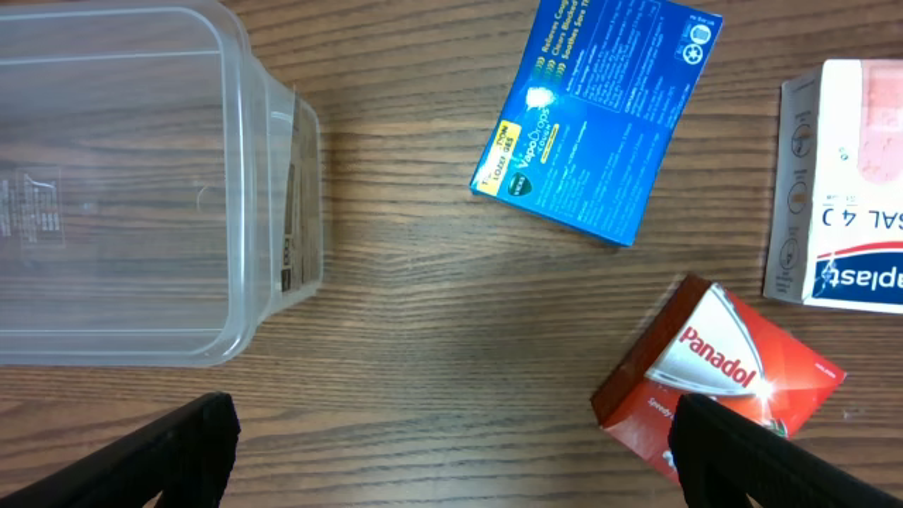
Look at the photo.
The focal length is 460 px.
The container located at (161,230) would end up on which side, right or left, if the picture were turned through 360°?
Left.
Which vertical edge of the frame is not the closest one to the white box located at (835,254), left or right?
Left.
Which side edge of the frame is the container located at (161,230) closest to: right or left?
Left.
